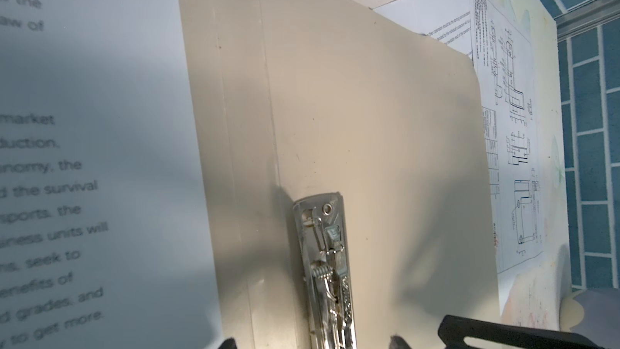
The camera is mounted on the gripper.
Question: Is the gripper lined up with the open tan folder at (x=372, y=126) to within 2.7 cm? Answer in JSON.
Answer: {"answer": false}

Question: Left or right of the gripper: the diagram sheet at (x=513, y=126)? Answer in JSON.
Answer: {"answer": "right"}

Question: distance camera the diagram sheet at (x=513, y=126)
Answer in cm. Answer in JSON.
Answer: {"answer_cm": 32.2}

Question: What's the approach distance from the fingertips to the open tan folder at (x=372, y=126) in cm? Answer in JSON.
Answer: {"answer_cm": 10.2}

